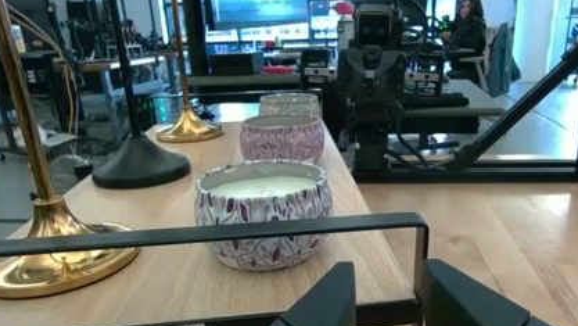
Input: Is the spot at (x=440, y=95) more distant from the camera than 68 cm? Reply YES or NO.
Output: YES
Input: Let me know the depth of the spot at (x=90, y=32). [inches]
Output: about 209.8 in
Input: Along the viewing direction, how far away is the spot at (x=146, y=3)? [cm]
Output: about 567.9 cm
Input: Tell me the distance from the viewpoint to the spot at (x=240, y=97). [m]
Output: about 1.118 m
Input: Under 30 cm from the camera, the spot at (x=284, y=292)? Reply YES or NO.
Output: YES
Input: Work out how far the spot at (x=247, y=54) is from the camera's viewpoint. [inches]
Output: about 44.7 in
